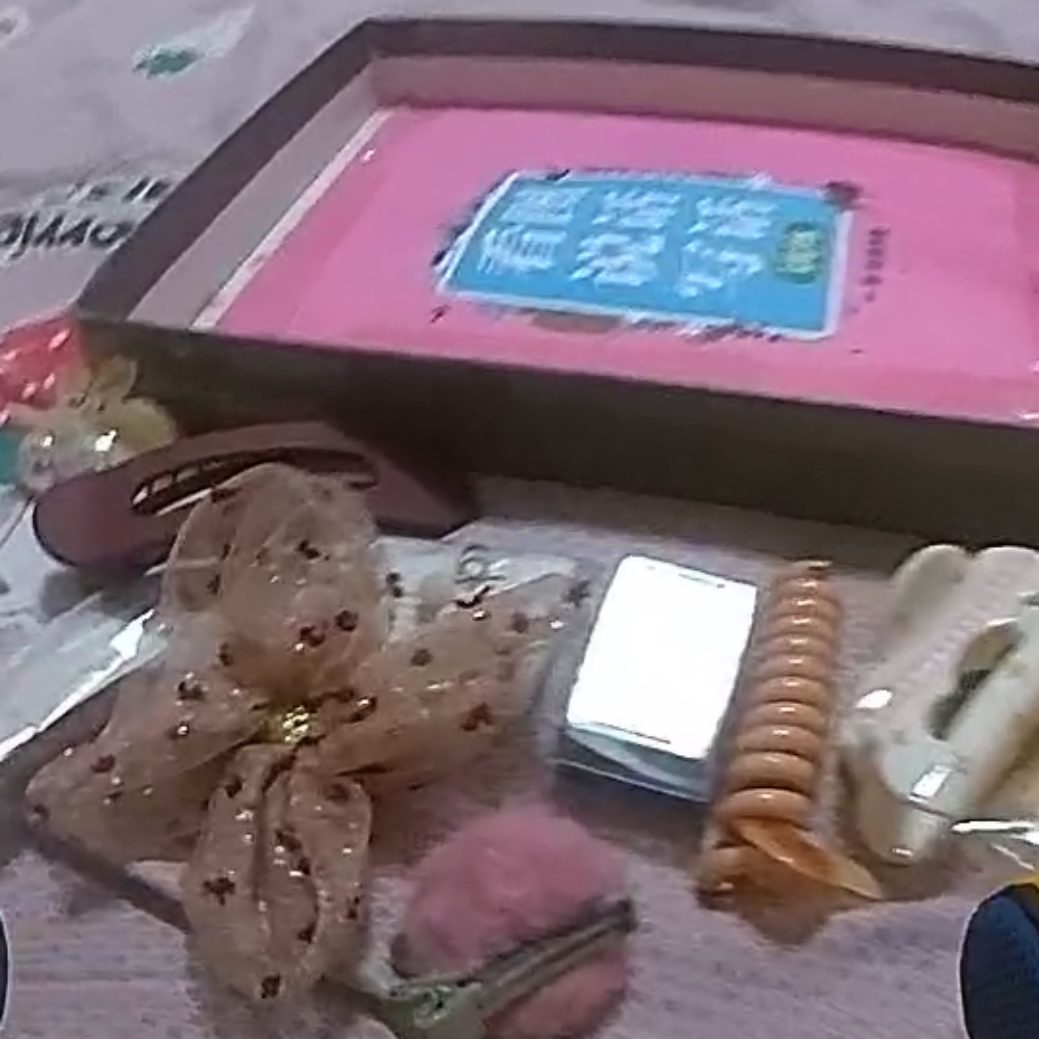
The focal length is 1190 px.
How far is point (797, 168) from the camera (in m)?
0.403
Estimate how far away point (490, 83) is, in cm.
45.8
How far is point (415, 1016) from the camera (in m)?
0.179
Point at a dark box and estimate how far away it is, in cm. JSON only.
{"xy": [689, 461], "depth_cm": 27.9}
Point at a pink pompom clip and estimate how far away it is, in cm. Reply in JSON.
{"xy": [515, 943], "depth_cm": 18.6}
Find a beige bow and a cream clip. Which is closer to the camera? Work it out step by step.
Beige bow: at (284, 731), depth ~ 23.3 cm
Cream clip: at (978, 692), depth ~ 21.0 cm
Depths: 21.0 < 23.3
Closer to the camera: cream clip
